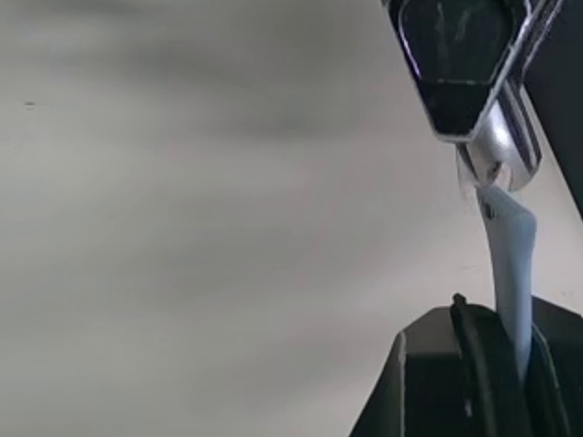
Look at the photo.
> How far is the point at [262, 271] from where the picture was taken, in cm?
It's about 15.9 cm away.
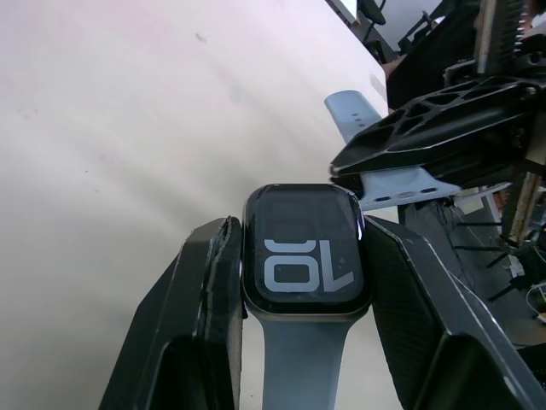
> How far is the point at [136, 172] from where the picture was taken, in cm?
It's about 16.7 cm away.
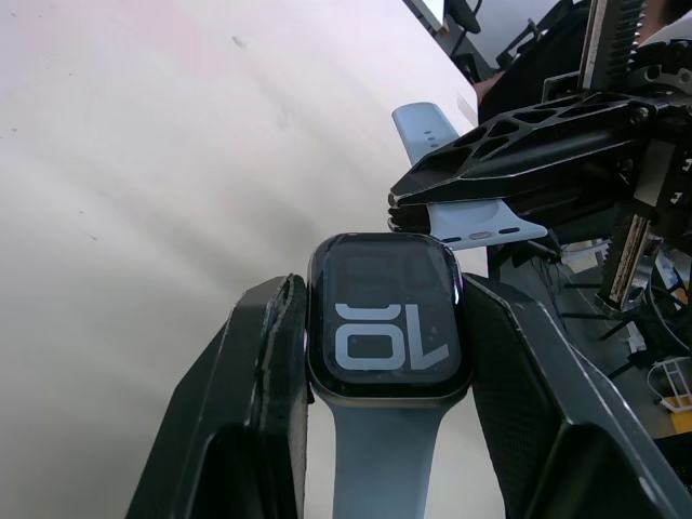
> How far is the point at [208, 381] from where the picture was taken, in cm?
It's about 6.1 cm away.
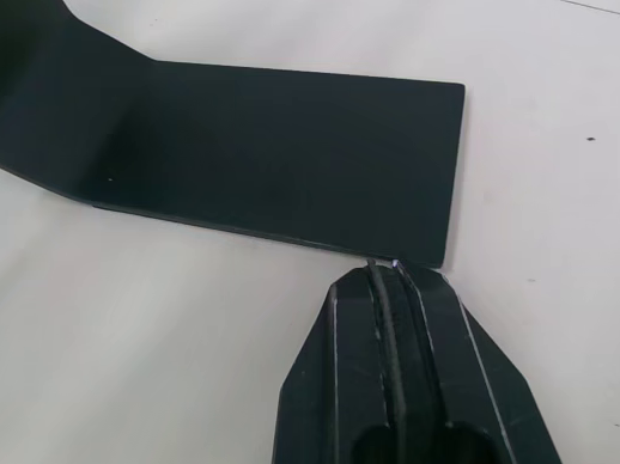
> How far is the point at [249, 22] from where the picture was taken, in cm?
It's about 15.4 cm away.
